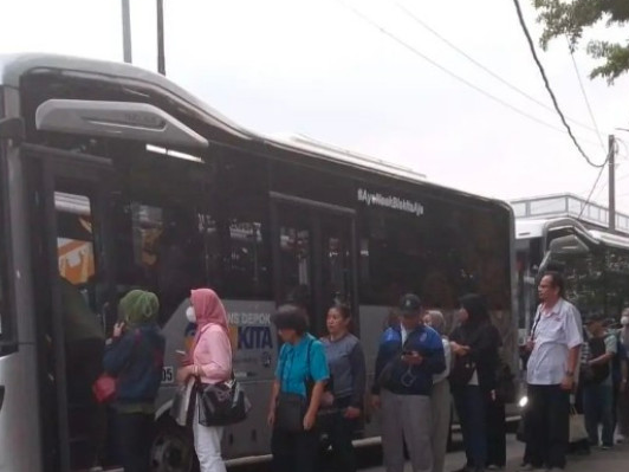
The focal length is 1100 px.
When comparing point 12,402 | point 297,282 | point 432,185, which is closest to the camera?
point 12,402

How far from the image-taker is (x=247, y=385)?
9907mm

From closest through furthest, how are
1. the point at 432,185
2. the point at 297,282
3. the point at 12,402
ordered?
the point at 12,402 → the point at 297,282 → the point at 432,185

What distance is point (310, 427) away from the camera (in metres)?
8.63

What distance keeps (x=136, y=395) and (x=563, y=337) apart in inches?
166

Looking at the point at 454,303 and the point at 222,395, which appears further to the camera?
the point at 454,303

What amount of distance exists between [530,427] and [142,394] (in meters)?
4.23

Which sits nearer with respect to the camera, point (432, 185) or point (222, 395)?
point (222, 395)

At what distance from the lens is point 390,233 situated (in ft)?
41.1

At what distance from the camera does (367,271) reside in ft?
39.3

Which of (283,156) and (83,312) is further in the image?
(283,156)

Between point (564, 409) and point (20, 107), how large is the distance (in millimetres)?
5543

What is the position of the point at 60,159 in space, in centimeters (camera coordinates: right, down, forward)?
(-189, -57, 812)

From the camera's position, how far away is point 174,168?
9255 millimetres

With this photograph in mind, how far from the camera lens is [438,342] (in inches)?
375

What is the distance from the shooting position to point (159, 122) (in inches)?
347

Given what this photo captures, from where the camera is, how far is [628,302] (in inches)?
893

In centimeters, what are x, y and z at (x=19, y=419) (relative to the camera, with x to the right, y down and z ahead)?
(-204, 127, 751)

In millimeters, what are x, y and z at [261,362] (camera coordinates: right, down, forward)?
(-489, 1175, 10162)

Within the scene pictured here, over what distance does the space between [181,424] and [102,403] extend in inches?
24.0

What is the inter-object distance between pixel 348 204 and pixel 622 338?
15.3ft

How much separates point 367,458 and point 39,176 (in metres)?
6.62

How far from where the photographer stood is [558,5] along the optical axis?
1205 cm
